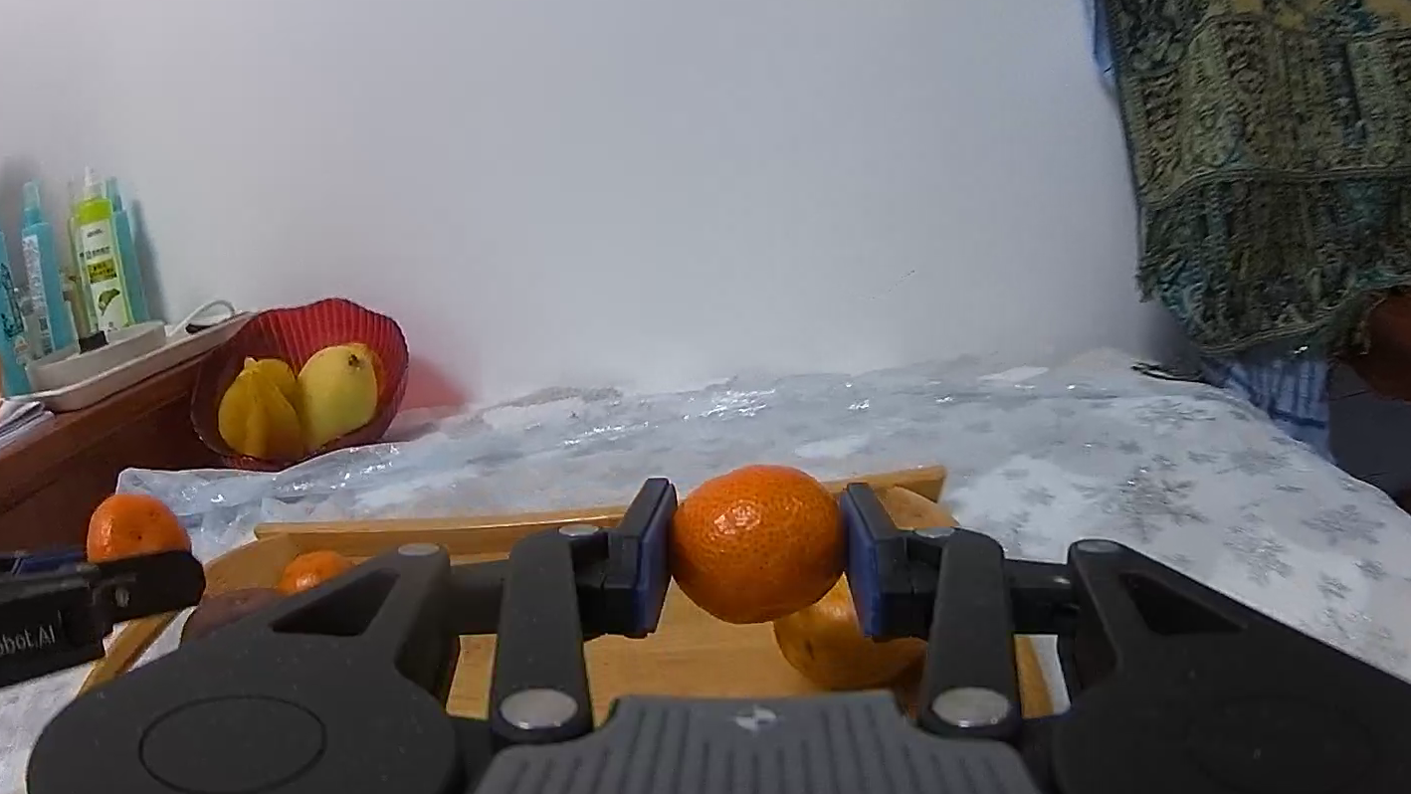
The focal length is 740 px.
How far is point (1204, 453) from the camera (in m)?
0.363
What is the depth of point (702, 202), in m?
0.660
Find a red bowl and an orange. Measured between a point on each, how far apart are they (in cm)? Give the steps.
Red bowl: pixel (289, 331), depth ≈ 63.3 cm
Orange: pixel (758, 542), depth ≈ 11.1 cm
Gap across the image ≈ 46.9 cm
Depth gap = 63.3 - 11.1 = 52.2 cm
Distance = √(gap across the image² + depth gap²) = √(46.9² + 52.2²) = 70.2 cm
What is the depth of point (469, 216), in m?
0.668
